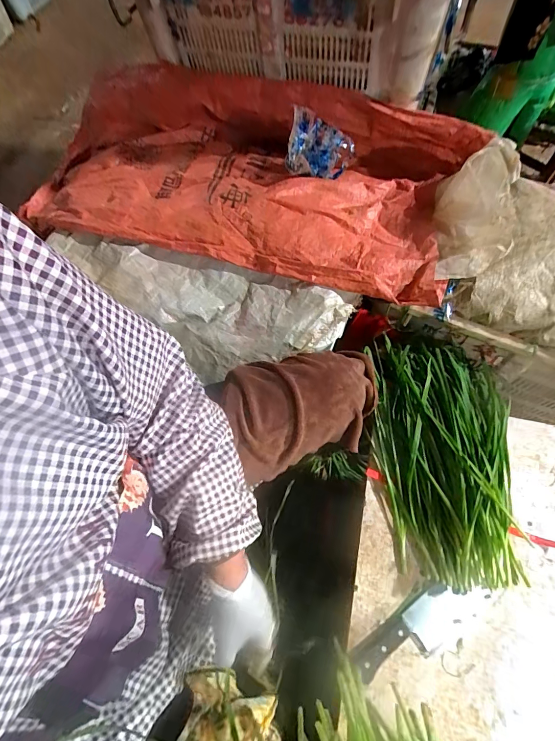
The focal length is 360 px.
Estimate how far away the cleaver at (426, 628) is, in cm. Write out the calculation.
Endpoints: (366, 685), (467, 592)
True size ≈ 20.3 cm
Size in pixels = √((467 - 366)² + (685 - 592)²) = 137 px
Depth = focal length × true size / size in pixels = 360 × 20.3 / 137 = 53.3 cm
